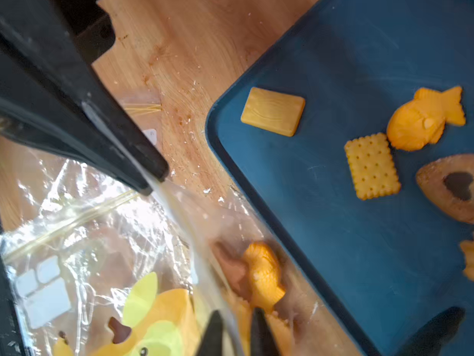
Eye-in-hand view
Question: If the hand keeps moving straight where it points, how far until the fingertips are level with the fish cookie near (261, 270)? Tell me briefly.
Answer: 0.105m more.

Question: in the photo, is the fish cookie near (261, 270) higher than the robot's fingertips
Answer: Yes.

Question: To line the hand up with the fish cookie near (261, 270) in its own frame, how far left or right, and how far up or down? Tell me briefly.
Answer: Go 0.020m right and 0.083m down.

